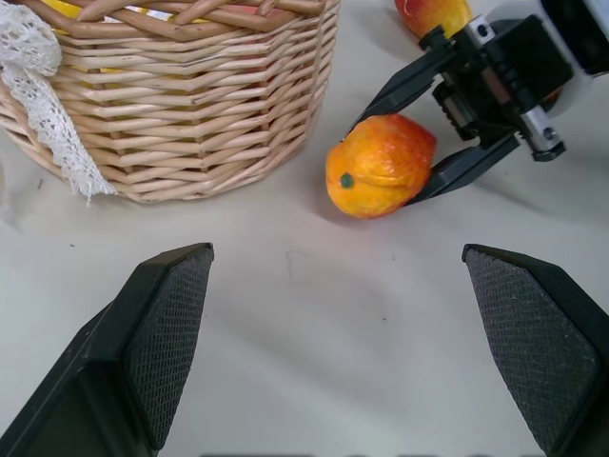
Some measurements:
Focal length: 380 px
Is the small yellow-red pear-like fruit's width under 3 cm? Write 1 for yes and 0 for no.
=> 0
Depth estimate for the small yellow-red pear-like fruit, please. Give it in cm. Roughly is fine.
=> Close to 17 cm.
